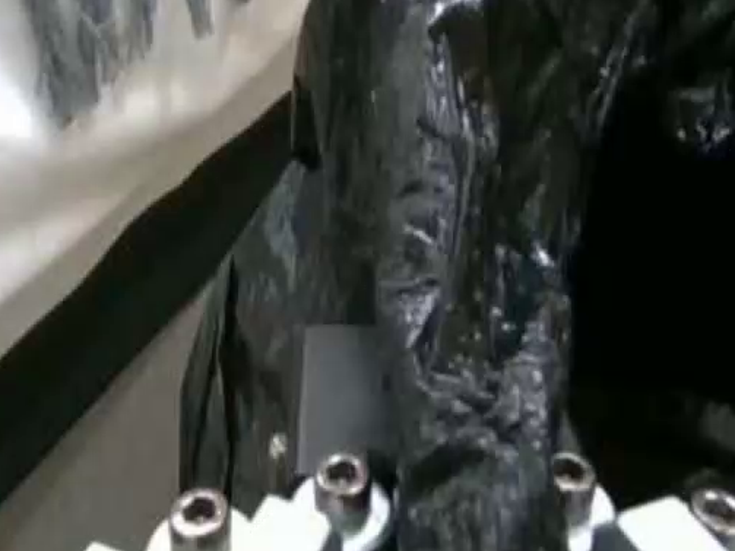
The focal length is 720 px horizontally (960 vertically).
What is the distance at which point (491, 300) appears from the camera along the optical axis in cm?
10.1

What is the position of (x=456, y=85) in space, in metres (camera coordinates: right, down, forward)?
(0.013, -0.020, 0.103)

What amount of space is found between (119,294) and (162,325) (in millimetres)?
46

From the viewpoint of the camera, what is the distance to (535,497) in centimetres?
9.1

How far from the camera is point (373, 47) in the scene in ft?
0.380

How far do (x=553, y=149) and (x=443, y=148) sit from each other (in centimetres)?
1.8

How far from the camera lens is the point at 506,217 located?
4.11 inches

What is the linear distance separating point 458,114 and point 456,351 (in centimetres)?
2.5

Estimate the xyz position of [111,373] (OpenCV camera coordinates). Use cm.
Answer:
(-15.0, 4.3, 41.1)

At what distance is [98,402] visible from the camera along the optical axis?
15.92 inches

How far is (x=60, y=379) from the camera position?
14.83 inches

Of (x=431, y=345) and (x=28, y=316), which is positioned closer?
(x=431, y=345)

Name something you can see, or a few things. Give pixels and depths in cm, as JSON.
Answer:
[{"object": "crumpled liner", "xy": [475, 401], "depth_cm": 9.5}]

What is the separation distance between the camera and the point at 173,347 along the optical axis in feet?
1.513

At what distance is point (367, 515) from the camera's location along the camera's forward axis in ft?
0.318

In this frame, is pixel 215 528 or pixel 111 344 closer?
pixel 215 528

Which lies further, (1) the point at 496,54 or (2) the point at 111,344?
(2) the point at 111,344

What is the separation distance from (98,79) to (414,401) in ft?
0.935
